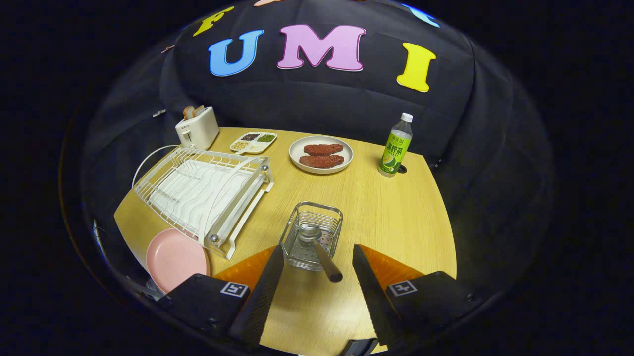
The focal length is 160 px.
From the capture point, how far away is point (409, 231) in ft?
1.025

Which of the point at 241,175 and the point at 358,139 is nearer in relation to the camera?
the point at 241,175

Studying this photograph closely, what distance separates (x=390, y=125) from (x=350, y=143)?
23.8 cm

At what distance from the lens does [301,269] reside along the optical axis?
0.246m

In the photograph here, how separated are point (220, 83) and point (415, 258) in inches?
41.93

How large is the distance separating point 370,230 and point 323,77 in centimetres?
63.8

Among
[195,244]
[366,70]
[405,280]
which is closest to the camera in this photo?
[405,280]

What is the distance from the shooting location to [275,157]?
48.9 centimetres

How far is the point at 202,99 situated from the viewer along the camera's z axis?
1.960ft

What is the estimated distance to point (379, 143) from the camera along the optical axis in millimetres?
703

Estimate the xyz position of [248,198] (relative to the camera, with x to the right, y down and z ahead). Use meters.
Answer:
(-0.161, 0.036, 0.335)

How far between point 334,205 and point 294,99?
0.551 m

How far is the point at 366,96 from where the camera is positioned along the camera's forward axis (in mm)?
551

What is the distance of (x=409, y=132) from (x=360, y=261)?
0.385m

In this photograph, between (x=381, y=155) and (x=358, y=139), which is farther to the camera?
(x=358, y=139)

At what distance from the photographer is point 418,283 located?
6.1 cm

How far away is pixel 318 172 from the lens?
0.426m

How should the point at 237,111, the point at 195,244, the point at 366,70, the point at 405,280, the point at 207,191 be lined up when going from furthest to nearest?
the point at 237,111 → the point at 366,70 → the point at 207,191 → the point at 195,244 → the point at 405,280

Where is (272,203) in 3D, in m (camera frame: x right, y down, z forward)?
(-0.110, 0.050, 0.357)

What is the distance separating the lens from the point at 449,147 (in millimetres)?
655

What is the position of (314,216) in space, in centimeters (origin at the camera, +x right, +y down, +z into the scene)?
(-1.1, 6.8, 29.2)

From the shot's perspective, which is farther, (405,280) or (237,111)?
(237,111)

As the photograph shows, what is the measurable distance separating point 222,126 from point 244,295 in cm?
95.0
